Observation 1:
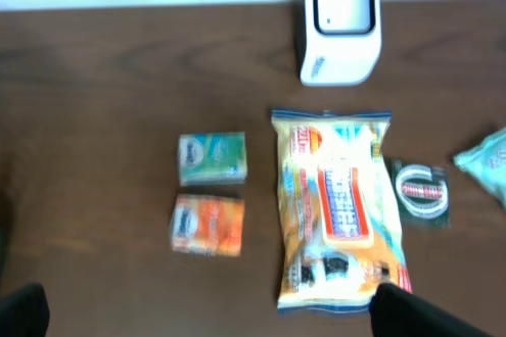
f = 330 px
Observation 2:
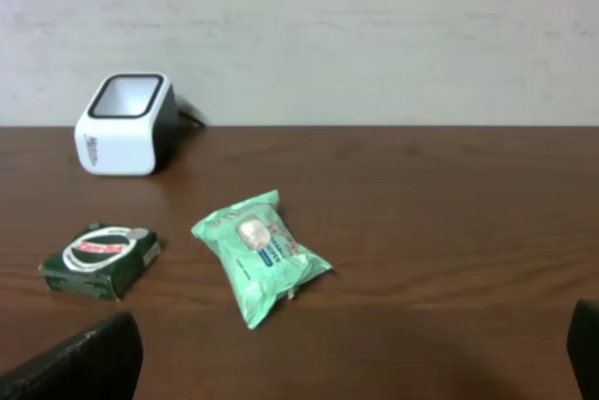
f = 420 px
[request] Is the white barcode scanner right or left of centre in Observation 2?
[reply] left
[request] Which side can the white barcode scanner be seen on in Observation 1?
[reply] right
